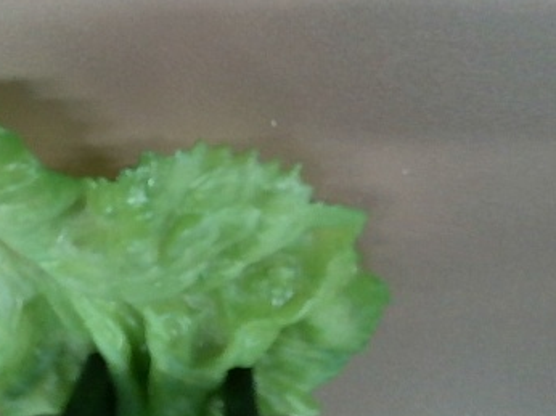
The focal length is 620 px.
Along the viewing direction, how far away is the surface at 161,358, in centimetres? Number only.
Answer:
13.0
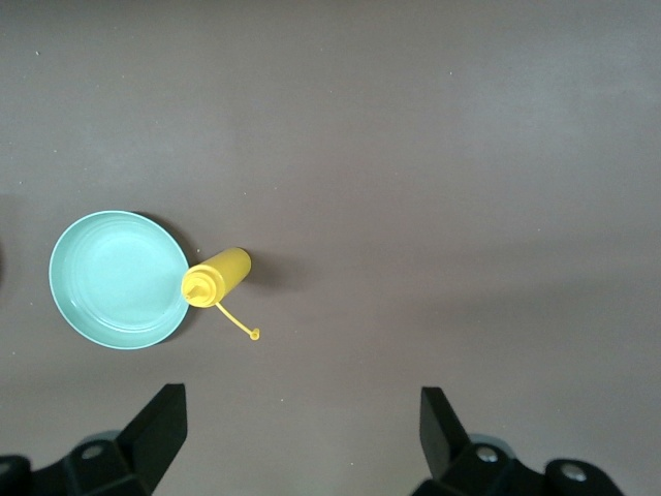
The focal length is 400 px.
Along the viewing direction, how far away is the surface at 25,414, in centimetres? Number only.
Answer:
61.6
